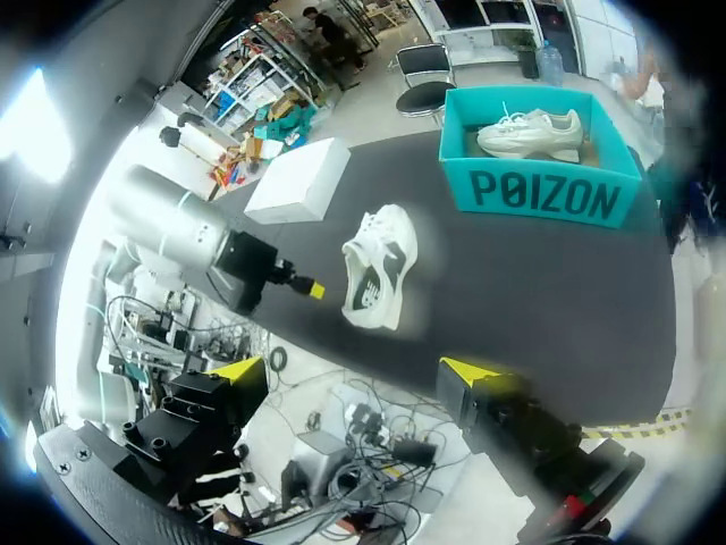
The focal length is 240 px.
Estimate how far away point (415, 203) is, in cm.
56.2
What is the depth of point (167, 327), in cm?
252.7
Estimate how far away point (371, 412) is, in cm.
103.5
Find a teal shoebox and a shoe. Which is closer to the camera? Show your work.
Teal shoebox: pixel (540, 187), depth: about 30.9 cm
Shoe: pixel (381, 252), depth: about 46.5 cm
Depths: 30.9 < 46.5
Closer: teal shoebox
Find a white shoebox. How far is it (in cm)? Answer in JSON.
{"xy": [298, 184], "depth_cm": 70.0}
